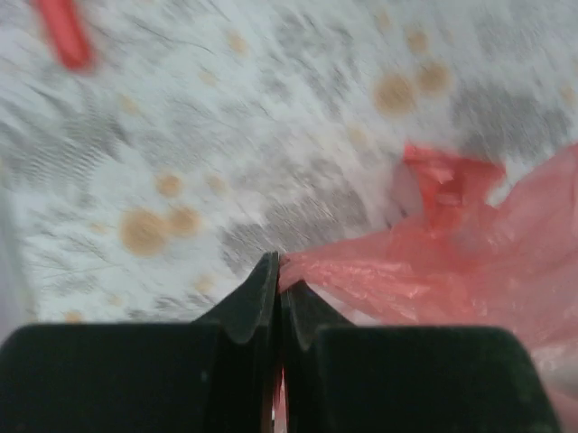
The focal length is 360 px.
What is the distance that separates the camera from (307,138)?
1.124 feet

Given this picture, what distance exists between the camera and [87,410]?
0.095ft

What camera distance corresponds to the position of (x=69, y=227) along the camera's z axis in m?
0.344

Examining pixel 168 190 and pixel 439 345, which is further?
pixel 168 190

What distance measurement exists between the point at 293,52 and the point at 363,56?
0.067m

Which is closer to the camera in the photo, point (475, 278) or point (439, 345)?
point (439, 345)

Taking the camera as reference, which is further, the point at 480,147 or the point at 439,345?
the point at 480,147

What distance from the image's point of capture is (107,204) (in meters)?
0.343

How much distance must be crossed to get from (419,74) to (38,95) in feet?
1.173

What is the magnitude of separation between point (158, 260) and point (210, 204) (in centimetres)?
7.8

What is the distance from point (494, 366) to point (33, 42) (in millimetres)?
410

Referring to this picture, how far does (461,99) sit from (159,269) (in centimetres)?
34.5

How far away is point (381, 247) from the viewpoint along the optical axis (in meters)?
0.359

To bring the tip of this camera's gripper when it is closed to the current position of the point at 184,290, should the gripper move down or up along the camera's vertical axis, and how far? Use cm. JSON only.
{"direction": "down", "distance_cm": 5.4}

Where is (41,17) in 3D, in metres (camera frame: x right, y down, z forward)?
(-0.204, -0.171, 0.297)

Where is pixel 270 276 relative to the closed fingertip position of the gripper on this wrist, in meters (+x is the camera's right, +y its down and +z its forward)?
(-0.002, 0.000, -0.035)

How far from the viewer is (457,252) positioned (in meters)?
0.360

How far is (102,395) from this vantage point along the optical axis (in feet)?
0.098

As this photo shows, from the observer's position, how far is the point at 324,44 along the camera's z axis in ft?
1.079

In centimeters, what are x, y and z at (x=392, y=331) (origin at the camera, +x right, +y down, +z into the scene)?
(1.0, 1.1, 3.3)

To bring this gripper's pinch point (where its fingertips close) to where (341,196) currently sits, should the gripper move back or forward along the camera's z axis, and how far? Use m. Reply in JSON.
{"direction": "forward", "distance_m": 0.205}

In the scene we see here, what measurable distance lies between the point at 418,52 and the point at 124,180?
12.11 inches

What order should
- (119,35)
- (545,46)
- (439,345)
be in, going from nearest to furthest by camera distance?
(439,345) < (119,35) < (545,46)

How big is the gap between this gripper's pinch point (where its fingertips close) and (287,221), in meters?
0.207

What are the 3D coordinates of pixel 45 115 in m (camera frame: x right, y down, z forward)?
(-0.220, -0.097, 0.325)

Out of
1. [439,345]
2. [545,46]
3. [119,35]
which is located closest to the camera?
[439,345]

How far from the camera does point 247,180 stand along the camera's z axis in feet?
1.137
